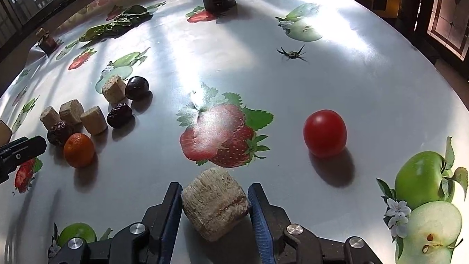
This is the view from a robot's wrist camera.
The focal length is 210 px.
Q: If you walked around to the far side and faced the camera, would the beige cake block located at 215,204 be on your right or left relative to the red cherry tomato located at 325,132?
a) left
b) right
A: b
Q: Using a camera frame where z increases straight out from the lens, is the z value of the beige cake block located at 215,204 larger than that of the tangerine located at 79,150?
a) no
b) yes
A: a
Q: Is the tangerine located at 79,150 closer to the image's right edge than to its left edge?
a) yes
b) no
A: b
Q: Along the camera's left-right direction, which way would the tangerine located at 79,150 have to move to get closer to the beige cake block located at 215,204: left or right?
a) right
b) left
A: a
